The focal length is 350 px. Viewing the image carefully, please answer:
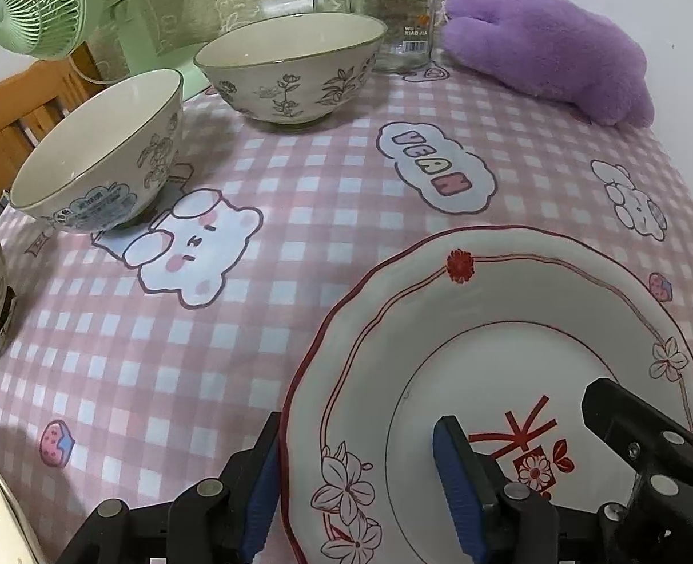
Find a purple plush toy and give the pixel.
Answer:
[553, 50]

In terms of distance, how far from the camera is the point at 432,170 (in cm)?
20.3

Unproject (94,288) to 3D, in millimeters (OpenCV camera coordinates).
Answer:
(-153, -2, 173)

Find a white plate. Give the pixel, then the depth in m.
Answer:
(518, 331), 0.136 m

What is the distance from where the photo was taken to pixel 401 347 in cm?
12.5

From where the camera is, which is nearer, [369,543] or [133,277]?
[369,543]

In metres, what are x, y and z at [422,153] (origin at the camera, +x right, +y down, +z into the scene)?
(0.048, -0.084, 0.214)

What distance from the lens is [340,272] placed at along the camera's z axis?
0.546 feet

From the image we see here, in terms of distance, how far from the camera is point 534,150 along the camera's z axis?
0.718 ft

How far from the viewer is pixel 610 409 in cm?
8.1

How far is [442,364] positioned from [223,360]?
9.3cm

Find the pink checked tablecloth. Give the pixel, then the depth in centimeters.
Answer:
[255,331], 15.2 centimeters

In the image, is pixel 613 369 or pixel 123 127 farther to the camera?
pixel 123 127

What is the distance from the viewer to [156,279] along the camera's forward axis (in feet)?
0.565

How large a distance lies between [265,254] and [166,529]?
0.135m

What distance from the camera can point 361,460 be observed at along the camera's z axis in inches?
4.07

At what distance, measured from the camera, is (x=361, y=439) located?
10.7 cm

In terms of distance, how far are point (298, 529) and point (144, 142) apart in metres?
0.174

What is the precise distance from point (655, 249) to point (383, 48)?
10.54 inches
